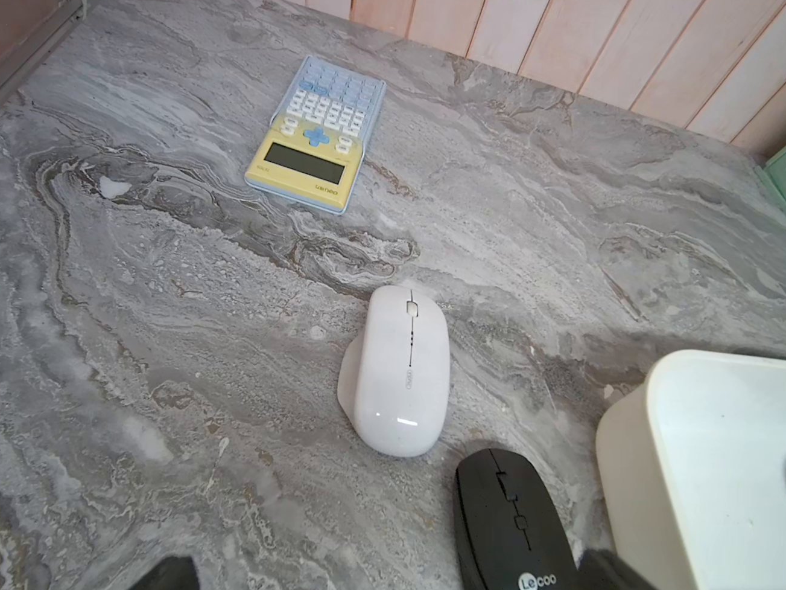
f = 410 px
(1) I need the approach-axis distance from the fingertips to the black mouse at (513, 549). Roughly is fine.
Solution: 8 centimeters
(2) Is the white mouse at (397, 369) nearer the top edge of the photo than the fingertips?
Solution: Yes
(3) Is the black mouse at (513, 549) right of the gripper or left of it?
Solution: Right
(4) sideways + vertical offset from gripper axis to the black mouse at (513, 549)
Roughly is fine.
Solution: Right: 6 centimeters, down: 10 centimeters
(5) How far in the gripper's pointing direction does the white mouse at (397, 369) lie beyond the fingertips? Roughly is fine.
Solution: 14 centimeters
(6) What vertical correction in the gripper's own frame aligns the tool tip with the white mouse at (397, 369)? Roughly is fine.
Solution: Down: 4 centimeters
